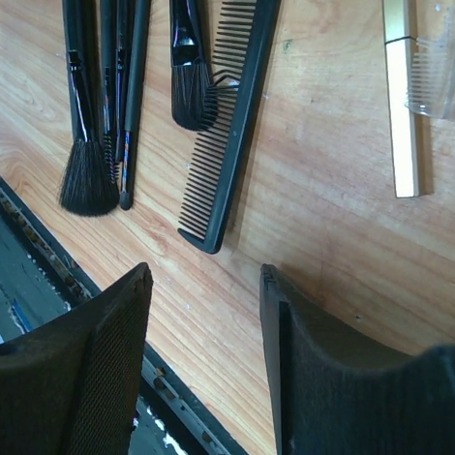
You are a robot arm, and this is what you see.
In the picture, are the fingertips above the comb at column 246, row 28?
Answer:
no
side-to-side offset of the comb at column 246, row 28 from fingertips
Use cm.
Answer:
1.4 cm to the right
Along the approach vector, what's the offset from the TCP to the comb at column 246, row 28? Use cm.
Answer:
6.0 cm
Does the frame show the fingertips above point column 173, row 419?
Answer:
yes
